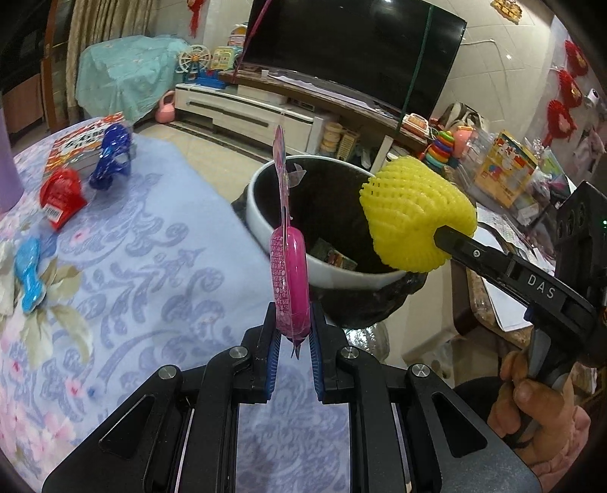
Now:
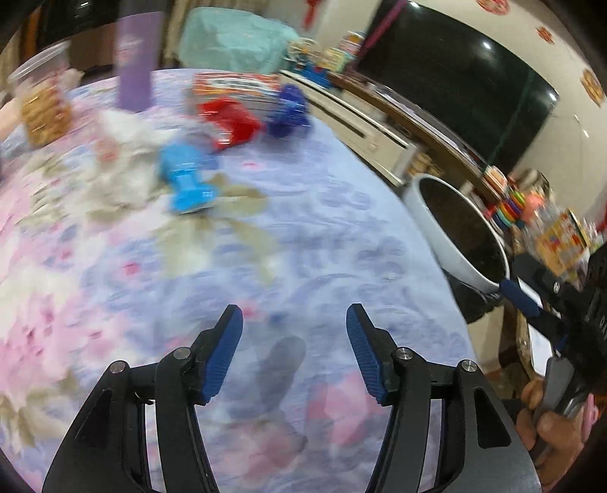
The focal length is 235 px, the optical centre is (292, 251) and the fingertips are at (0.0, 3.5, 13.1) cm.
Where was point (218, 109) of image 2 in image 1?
[48, 189]
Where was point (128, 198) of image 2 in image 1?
[1, 310]
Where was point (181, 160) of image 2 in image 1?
[26, 259]
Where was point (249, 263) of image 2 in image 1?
[72, 344]
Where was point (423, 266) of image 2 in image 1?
[246, 294]
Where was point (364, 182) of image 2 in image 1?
[184, 207]
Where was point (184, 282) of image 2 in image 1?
[40, 371]
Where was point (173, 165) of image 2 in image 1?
[21, 267]
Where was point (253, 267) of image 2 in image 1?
[75, 347]
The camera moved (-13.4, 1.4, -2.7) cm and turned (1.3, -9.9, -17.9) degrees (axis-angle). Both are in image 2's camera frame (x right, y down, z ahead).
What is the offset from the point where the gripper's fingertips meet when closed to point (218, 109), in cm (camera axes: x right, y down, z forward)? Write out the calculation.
Same point in image 1: (48, 189)
Lens distortion: too large to triangulate
Depth by eye: about 21.9 cm
Right of the camera: about -8.3 cm
Down from the camera: about -15.9 cm
Offset = (right, down, depth) - fingertips = (-8.3, -15.9, 21.9) - (0.0, 3.5, 13.1) = (-8.3, -19.4, 8.8) cm
Between the fingers? no
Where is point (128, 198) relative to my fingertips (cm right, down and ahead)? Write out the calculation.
Same point in image 1: (1, 310)
Lens distortion: too large to triangulate
Depth by eye: about 14.0 cm
Right of the camera: about -12.2 cm
Down from the camera: about -3.9 cm
Offset = (right, down, depth) - fingertips = (-12.2, -3.9, 14.0) - (0.0, 3.5, 13.1) = (-12.2, -7.4, 0.9) cm
Between the fingers? no
